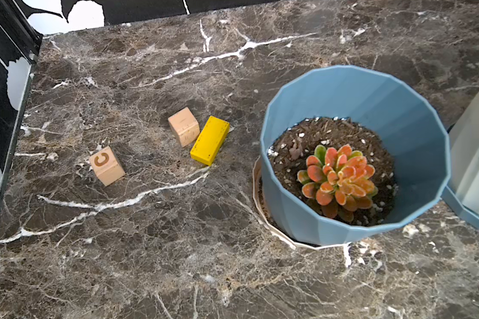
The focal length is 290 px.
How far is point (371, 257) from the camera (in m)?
0.303
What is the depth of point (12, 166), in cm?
40.4
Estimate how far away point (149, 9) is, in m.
0.505
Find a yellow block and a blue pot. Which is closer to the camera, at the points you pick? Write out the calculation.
Yellow block: at (216, 127), depth ≈ 37.3 cm
Blue pot: at (345, 91), depth ≈ 26.7 cm
Compare the depths: 26.7 < 37.3
Closer to the camera: blue pot
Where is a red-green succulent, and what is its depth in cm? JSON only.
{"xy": [339, 186], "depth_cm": 23.9}
